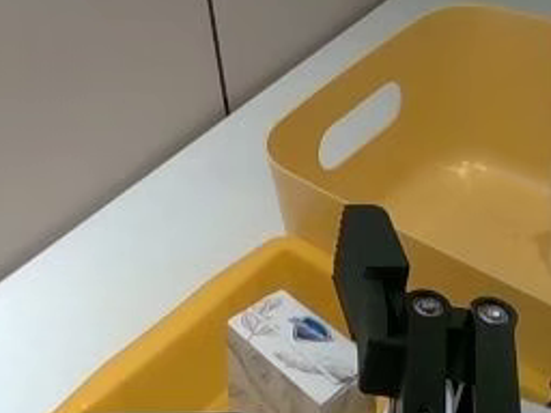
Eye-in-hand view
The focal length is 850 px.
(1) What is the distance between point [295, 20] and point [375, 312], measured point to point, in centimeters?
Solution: 57.3 cm
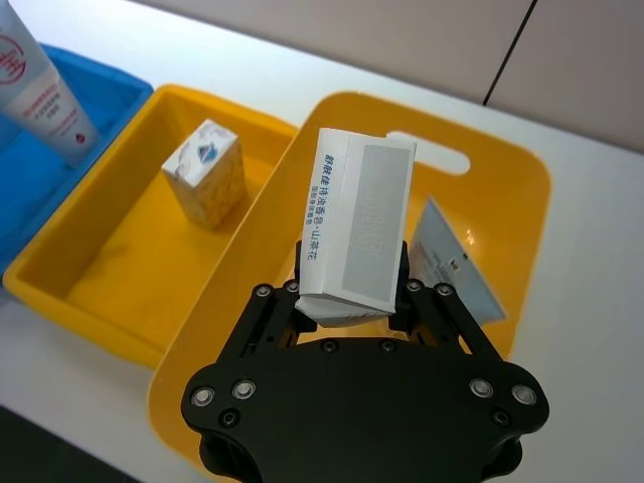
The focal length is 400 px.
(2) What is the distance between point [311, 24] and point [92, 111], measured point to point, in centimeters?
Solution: 27.4 cm
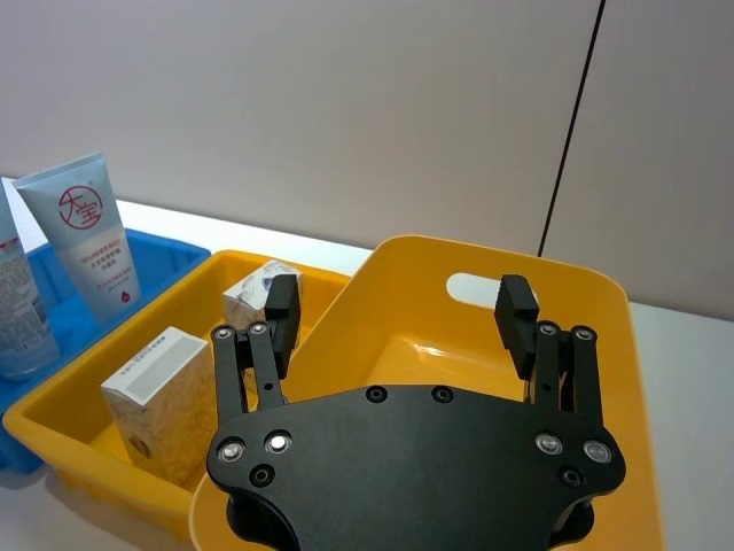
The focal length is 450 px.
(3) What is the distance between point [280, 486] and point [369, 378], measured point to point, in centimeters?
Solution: 32.1 cm
